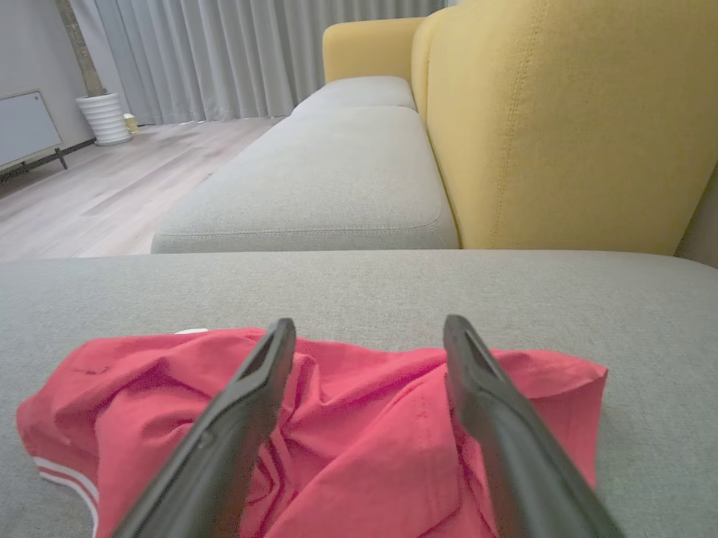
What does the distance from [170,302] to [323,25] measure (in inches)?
144.60

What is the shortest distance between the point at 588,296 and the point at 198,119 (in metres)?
4.218

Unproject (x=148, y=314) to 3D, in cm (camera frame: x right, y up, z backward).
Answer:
(-21.0, -4.5, -36.5)

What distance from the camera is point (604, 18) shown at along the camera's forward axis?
0.413 meters

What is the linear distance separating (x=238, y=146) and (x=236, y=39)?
1391mm

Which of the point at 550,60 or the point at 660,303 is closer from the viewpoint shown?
the point at 660,303

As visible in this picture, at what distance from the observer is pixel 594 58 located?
1.405 ft

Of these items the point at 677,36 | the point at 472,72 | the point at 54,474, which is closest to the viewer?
the point at 54,474

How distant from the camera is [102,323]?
0.359m

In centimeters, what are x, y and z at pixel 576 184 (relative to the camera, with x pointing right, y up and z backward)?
(29.2, 11.3, -49.7)

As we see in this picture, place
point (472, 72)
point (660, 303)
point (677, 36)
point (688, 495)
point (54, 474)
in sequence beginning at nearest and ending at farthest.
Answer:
1. point (688, 495)
2. point (54, 474)
3. point (660, 303)
4. point (677, 36)
5. point (472, 72)

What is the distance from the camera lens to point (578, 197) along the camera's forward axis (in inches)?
19.86

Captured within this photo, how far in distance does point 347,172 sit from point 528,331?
1.799 feet

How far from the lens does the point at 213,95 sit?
3.694 m

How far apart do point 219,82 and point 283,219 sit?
3.630m

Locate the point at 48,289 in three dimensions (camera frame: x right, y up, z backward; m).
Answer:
(-0.374, -0.025, -0.438)

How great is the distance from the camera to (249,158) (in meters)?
0.942

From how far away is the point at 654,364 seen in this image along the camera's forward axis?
0.274 metres

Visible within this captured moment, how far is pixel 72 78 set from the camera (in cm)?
302.6

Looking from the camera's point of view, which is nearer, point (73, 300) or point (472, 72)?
point (73, 300)

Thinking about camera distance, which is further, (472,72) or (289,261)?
(472,72)

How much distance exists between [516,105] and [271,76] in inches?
142.31

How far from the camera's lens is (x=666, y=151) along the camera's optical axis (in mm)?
465
